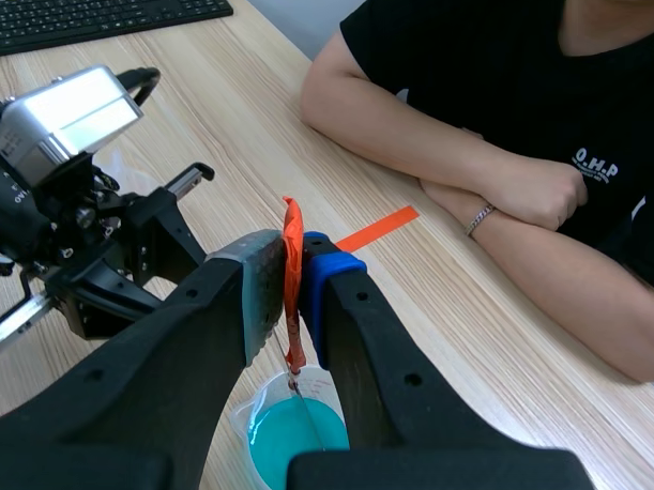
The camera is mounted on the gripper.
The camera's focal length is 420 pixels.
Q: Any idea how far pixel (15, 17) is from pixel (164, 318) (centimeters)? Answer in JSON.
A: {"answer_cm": 77.7}
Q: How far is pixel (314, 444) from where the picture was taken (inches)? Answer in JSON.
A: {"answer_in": 13.5}
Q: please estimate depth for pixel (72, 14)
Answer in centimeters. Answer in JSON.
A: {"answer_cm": 64.1}
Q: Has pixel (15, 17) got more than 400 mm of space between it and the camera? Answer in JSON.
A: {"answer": true}
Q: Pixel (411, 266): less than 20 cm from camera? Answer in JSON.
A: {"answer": false}
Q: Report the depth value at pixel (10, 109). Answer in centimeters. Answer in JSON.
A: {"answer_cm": 14.6}
